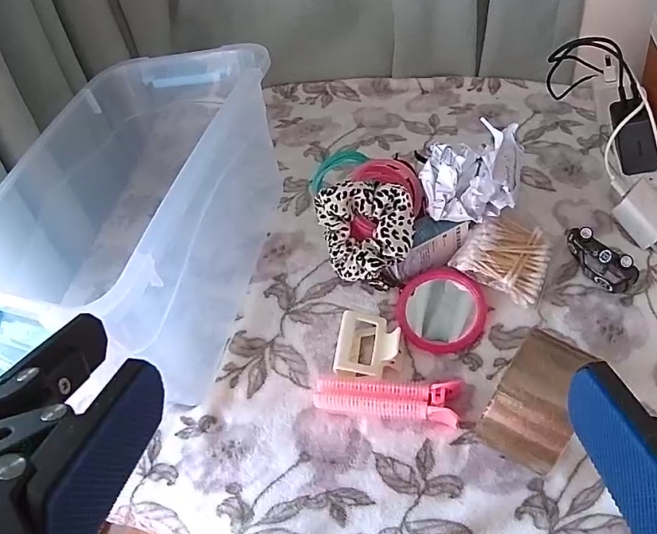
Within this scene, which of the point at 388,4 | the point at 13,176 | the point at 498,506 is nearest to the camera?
the point at 498,506

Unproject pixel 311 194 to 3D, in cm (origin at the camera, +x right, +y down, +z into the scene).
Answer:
(-1.8, -7.6, 51.5)

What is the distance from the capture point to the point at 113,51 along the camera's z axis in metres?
0.587

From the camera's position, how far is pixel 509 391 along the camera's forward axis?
26.5 cm

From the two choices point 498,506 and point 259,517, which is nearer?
point 498,506

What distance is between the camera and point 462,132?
21.05 inches

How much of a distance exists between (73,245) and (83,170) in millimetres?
83

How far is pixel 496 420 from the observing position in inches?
10.60

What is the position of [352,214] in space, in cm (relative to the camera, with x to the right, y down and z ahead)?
(1.8, -4.0, 37.6)

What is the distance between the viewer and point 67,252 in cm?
46.8

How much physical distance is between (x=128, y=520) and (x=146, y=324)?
0.176 meters

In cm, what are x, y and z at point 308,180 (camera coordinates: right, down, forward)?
(-2.2, -9.4, 53.1)

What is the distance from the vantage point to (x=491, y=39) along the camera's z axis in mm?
525

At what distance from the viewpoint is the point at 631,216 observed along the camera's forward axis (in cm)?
37.9

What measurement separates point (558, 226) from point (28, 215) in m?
0.493

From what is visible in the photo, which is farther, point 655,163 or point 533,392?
point 655,163

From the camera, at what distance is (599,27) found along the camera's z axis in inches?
19.38

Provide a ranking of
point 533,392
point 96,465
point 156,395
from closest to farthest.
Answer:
1. point 96,465
2. point 156,395
3. point 533,392

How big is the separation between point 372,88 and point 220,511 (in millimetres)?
524

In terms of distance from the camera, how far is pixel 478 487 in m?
0.300

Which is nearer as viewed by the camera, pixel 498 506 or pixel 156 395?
pixel 156 395

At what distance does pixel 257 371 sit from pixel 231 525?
5.14 inches

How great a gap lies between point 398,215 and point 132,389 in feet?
0.949
